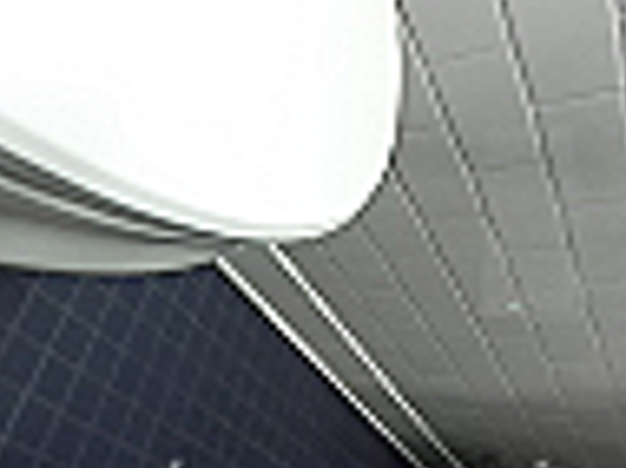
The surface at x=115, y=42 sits 17 centimetres from the camera.
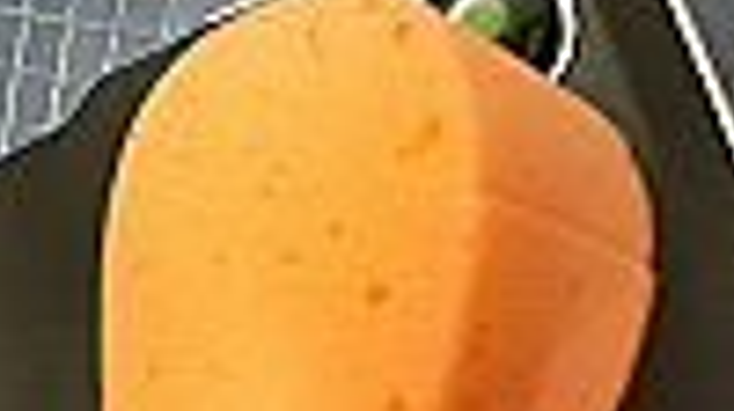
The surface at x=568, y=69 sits 21 centimetres from the camera.
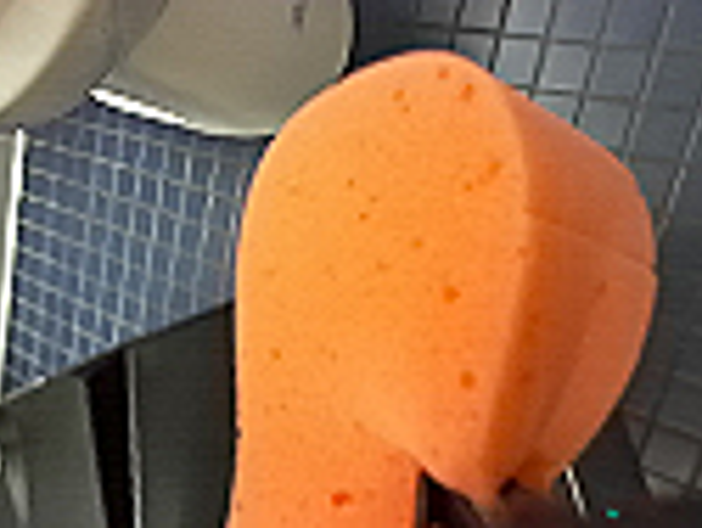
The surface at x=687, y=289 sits 47 centimetres from the camera.
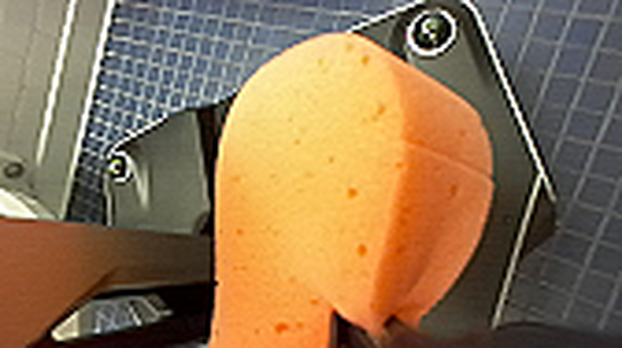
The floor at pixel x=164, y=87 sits 90 centimetres from the camera.
